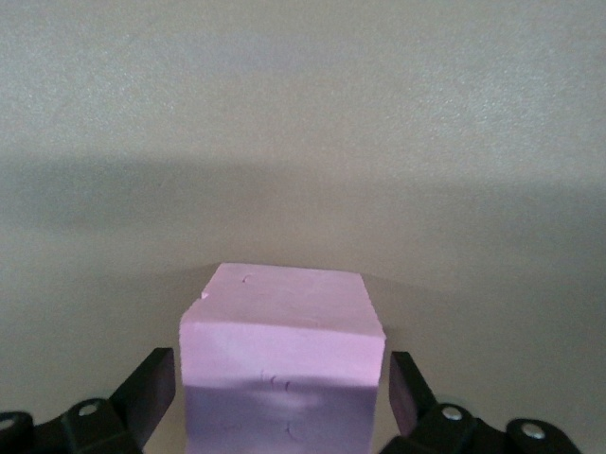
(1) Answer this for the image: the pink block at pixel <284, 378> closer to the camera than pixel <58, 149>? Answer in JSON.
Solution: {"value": true}
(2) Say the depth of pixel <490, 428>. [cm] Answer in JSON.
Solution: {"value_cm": 10.6}
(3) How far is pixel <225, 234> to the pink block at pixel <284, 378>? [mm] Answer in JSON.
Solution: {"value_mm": 72}
